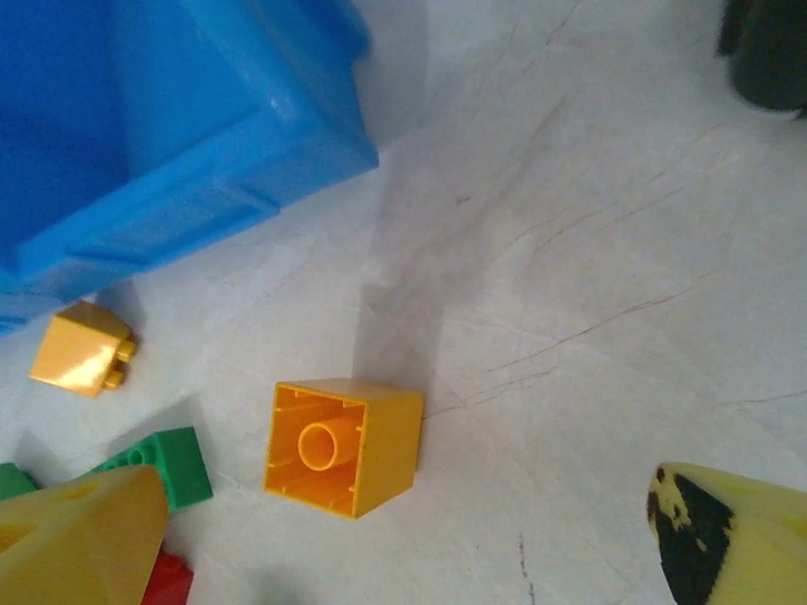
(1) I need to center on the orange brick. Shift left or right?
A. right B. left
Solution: B
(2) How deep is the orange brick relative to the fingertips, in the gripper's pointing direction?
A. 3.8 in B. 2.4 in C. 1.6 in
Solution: C
